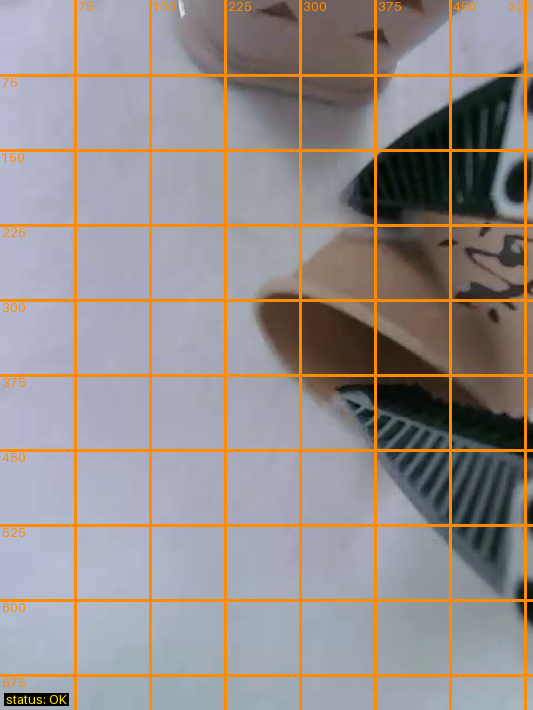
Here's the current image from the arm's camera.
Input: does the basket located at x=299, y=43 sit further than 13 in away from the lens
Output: no
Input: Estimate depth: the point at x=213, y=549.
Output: 6.2 in
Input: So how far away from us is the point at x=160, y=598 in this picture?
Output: 5.9 in
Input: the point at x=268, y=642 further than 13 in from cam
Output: no
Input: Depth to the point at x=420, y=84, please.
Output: 6.8 in
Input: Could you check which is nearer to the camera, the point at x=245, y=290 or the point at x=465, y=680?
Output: the point at x=245, y=290
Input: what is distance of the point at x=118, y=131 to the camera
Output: 5.6 in
